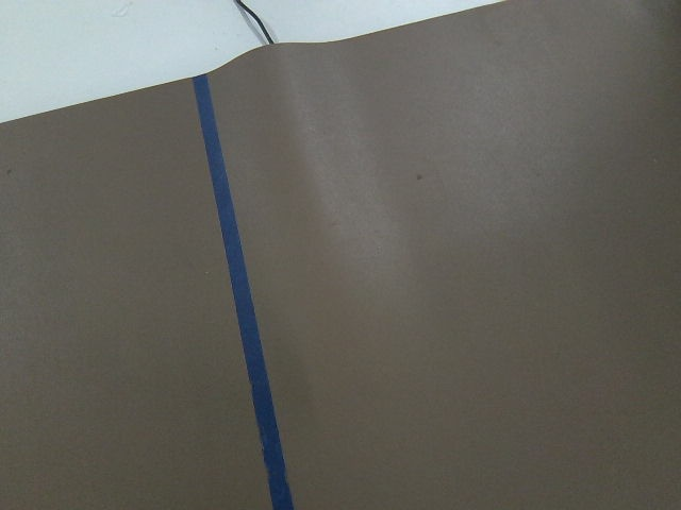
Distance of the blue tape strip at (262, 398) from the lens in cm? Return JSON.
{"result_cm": 27}
